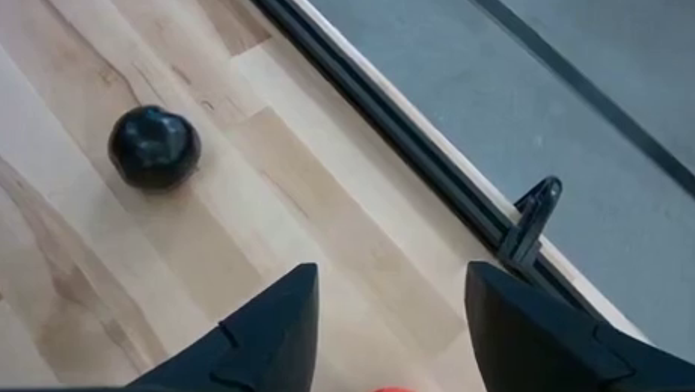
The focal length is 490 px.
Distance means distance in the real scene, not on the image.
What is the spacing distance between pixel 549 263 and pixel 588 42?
1616 mm

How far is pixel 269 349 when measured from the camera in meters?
0.07

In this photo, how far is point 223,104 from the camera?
1.267ft

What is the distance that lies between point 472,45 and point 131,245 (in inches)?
58.24

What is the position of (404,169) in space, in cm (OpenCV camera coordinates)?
(4.5, -2.0, 38.3)

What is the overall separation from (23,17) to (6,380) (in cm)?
27.9

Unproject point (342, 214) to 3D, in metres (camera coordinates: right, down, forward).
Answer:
(-0.003, 0.014, 0.361)

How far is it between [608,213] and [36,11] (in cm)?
145.3

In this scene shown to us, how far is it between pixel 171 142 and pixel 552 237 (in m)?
1.25

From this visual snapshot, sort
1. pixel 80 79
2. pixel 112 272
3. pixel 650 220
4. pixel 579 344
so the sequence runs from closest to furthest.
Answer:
pixel 579 344, pixel 112 272, pixel 80 79, pixel 650 220

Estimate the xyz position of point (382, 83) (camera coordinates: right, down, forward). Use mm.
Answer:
(28, -92, 405)

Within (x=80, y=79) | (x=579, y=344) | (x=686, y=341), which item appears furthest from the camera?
(x=686, y=341)

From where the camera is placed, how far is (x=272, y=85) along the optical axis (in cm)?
39.9

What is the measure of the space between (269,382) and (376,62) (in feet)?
4.97

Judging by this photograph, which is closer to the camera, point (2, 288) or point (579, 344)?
point (579, 344)

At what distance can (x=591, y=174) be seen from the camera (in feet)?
4.82

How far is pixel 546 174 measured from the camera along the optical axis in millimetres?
1442

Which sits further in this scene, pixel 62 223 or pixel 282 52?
pixel 282 52

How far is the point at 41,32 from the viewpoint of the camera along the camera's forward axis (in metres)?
0.39

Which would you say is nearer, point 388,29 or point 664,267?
point 664,267

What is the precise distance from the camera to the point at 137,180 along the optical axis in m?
0.32

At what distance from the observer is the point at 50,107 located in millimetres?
366

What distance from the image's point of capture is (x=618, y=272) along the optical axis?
134.7 centimetres
